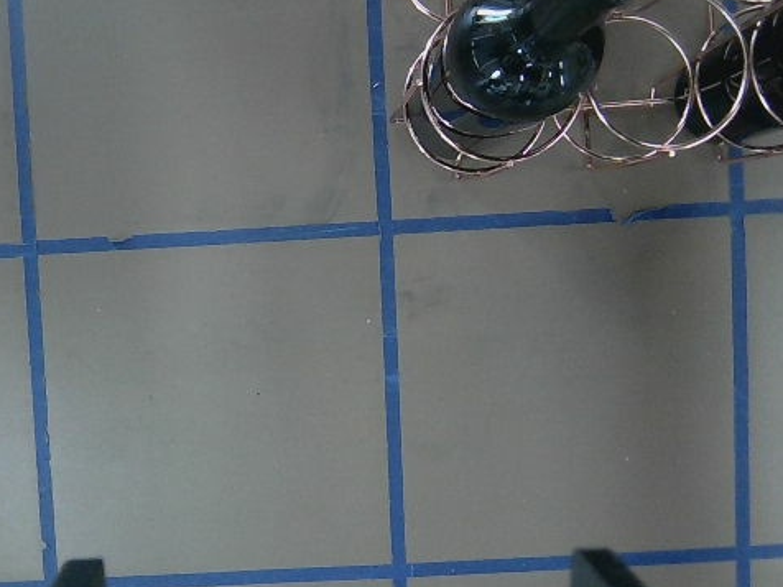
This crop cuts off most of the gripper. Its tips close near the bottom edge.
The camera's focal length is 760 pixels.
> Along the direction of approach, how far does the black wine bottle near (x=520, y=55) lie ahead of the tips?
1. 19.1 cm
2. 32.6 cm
1.
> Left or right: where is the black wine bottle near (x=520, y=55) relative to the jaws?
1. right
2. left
1.
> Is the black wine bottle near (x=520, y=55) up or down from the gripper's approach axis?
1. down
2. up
2.
